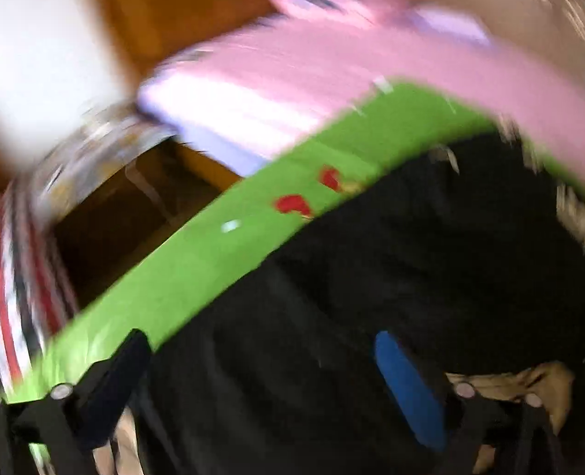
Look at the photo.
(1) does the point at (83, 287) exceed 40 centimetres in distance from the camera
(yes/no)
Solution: yes
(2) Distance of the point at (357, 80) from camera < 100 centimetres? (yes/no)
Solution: yes
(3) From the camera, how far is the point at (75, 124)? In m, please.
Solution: ~0.888 metres
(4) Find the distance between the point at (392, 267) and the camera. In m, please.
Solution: ~0.183 metres
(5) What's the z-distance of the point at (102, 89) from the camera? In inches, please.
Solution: ~35.9 inches
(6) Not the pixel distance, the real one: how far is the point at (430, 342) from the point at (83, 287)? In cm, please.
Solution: ~107.7 centimetres
